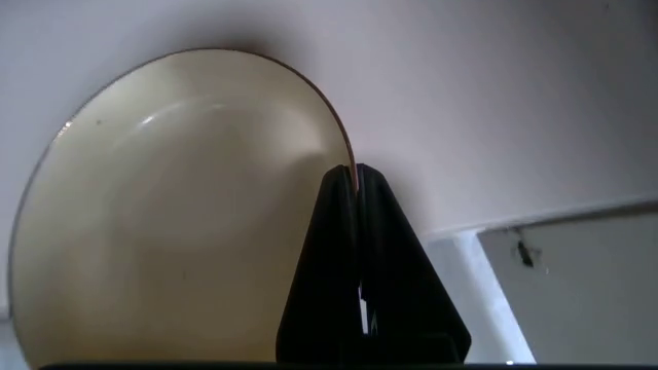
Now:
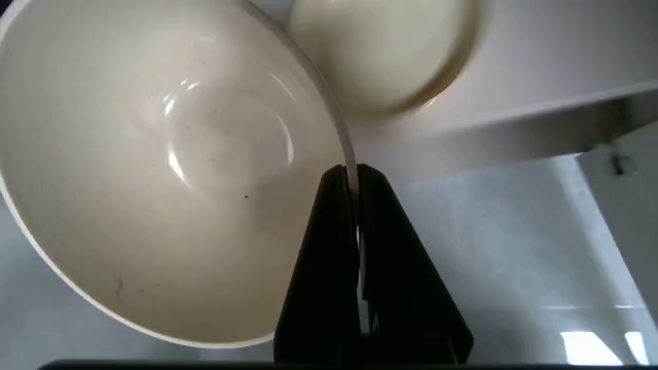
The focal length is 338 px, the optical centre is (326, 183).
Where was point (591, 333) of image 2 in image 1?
out of view
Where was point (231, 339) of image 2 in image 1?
out of view
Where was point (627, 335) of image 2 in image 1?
out of view
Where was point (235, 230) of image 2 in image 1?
out of view
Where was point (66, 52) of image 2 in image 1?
out of view
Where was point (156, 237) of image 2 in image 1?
out of view
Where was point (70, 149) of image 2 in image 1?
out of view
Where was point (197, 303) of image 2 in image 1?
out of view
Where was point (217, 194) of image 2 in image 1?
out of view
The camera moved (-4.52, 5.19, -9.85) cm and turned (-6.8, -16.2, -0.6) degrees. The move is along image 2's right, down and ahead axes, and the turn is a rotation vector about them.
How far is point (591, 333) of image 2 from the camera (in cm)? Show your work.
In image 1: out of view, so can't triangulate
Estimated depth ≈ 51.9 cm
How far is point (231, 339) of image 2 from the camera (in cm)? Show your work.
In image 1: out of view, so can't triangulate
Estimated depth ≈ 14.3 cm
